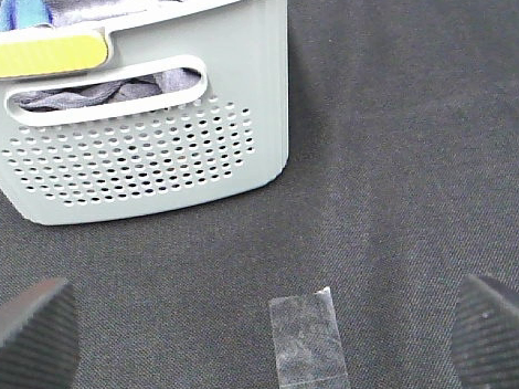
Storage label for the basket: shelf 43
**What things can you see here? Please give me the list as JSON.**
["light grey plastic basket", "fabric inside the basket", "yellow piece on the basket", "strip of clear tape", "dark cloth surface", "gripper fingertips"]

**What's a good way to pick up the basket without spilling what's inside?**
Grip it firmly and keep it level.

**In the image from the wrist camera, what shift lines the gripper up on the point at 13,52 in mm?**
135 to the left, 27 up

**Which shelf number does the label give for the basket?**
The label says the basket goes on shelf 43.

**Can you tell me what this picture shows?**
A light grey plastic basket with holes in its side and fabric inside sits on a dark cloth surface, with a strip of clear tape nearby and the gripper's dark tips at the lower corners.

